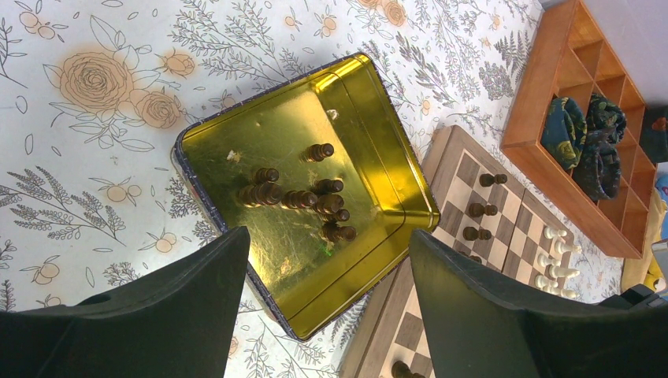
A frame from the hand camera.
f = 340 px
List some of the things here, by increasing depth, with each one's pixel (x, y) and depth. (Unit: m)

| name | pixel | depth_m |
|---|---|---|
| brown wooden chess piece | [266, 194] | 0.249 |
| brown wooden chess piece | [263, 175] | 0.269 |
| brown wooden chess piece | [292, 199] | 0.278 |
| brown wooden chess piece | [326, 204] | 0.283 |
| brown wooden chess piece | [343, 215] | 0.286 |
| brown wooden chess piece | [316, 152] | 0.293 |
| brown wooden chess piece | [324, 186] | 0.294 |
| brown wooden chess piece | [332, 231] | 0.297 |
| gold metal tray | [339, 120] | 0.314 |
| wooden chessboard | [391, 329] | 0.314 |
| brown wooden chess piece | [475, 209] | 0.369 |
| dark patterned cloth | [563, 136] | 0.401 |
| dark patterned cloth | [598, 174] | 0.429 |
| white chess piece | [543, 260] | 0.435 |
| white chess piece | [550, 232] | 0.445 |
| white chess piece | [556, 272] | 0.445 |
| dark patterned cloth | [603, 113] | 0.467 |
| wooden compartment box | [570, 56] | 0.470 |

